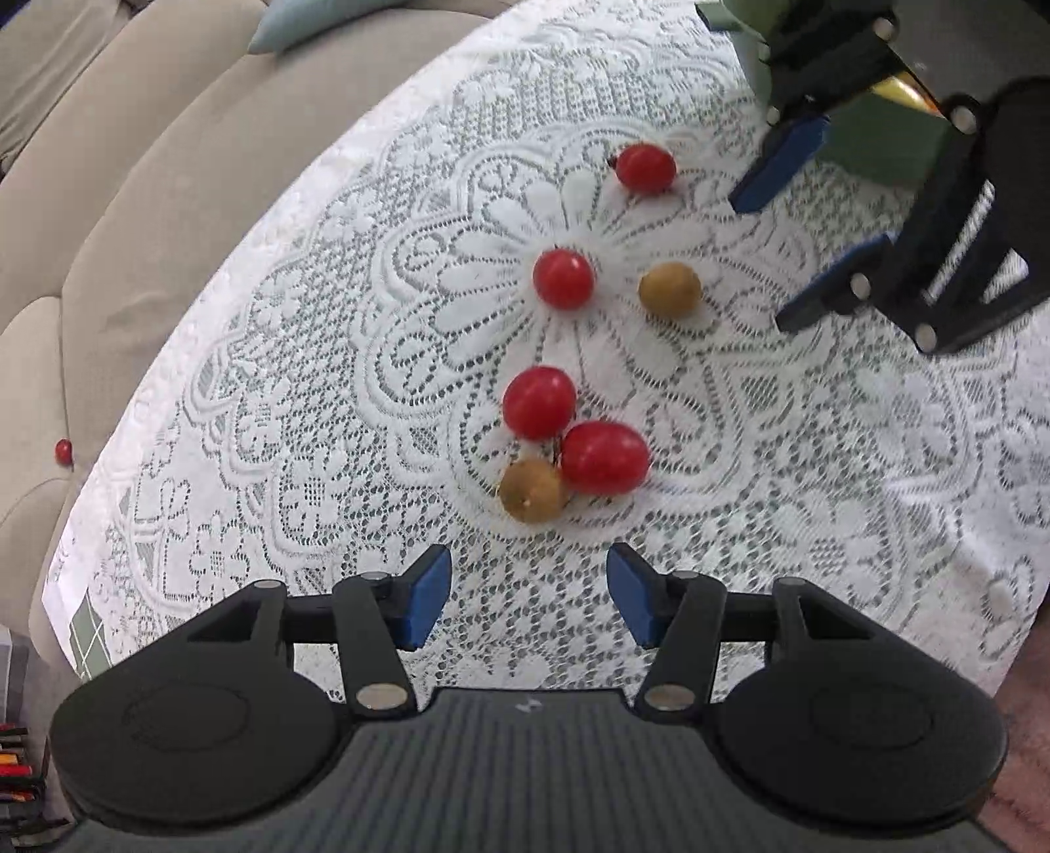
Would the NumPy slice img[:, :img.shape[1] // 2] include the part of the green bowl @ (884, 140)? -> No
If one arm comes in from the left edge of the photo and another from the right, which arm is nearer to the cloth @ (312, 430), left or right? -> Left
